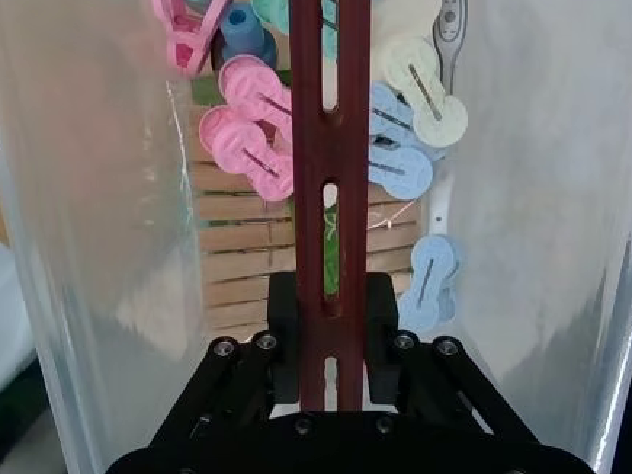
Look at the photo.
Q1. Distance of the spot at pixel x=352, y=320 from camera < 0.1 m? (yes/no)
A1. no

Q2. Distance from camera: which is greater, the spot at pixel x=228, y=367 or the spot at pixel x=259, y=471?
A2. the spot at pixel x=228, y=367

Q3. Determine whether the spot at pixel x=253, y=467 is located at a distance greater than 0.2 m from the camera. (yes/no)
A3. no

